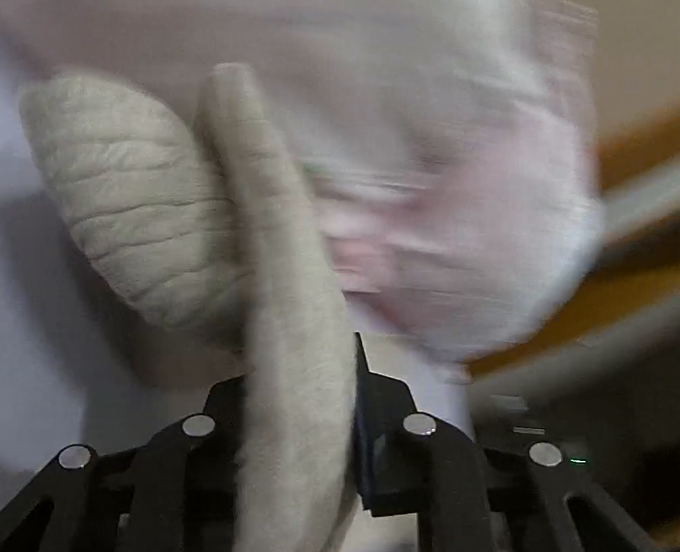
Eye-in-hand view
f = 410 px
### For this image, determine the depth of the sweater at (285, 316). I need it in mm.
89 mm or so.

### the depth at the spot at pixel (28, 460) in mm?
Depth: 88 mm.

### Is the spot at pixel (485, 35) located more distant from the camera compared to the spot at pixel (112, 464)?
Yep

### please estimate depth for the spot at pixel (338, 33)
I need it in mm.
Estimated at 174 mm.

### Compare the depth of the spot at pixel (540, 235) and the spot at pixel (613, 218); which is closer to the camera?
That's the spot at pixel (540, 235).

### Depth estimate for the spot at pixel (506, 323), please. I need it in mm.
Somewhere near 543 mm.

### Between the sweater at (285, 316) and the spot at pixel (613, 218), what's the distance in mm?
Straight line: 890 mm.

